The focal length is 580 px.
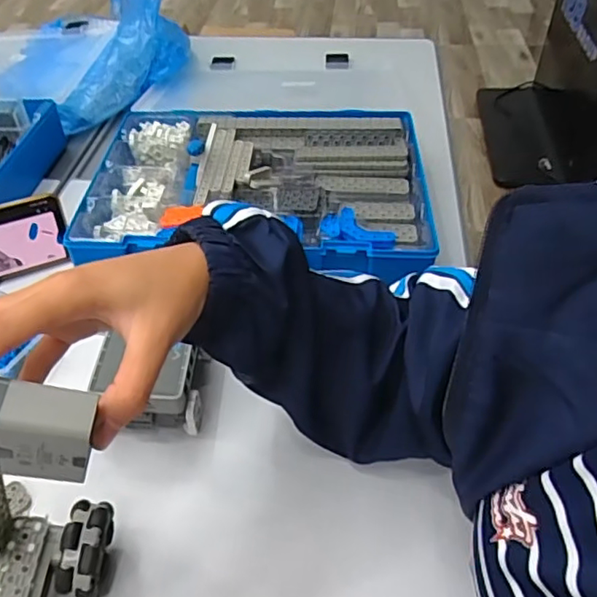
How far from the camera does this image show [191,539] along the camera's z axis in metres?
0.431

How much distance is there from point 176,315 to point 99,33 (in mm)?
807

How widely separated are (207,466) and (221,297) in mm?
193

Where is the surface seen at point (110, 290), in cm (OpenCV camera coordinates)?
(-9.7, -0.5, 29.1)

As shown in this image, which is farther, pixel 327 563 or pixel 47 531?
pixel 327 563

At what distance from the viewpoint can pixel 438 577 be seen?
418mm

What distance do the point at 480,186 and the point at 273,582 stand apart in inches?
58.96

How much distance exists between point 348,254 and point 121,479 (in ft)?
0.901

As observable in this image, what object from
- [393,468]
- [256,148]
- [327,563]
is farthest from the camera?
[256,148]

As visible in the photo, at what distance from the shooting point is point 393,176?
0.643m

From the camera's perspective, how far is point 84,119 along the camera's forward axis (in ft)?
2.643

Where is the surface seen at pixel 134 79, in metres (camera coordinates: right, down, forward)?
(-0.242, -0.324, 0.817)

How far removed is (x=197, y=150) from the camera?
0.605m

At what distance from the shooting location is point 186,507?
0.447 metres

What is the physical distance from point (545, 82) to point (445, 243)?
1.373m

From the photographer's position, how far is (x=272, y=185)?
630 mm

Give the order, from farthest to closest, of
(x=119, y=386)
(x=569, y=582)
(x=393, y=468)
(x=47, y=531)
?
(x=393, y=468) > (x=47, y=531) > (x=119, y=386) > (x=569, y=582)

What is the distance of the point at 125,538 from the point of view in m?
0.429

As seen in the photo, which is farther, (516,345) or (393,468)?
(393,468)

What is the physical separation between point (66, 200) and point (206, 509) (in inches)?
18.73

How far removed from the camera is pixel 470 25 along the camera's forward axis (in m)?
2.463

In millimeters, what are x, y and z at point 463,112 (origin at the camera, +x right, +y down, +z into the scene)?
(531, -607, 1899)

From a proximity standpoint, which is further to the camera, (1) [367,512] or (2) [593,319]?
(1) [367,512]
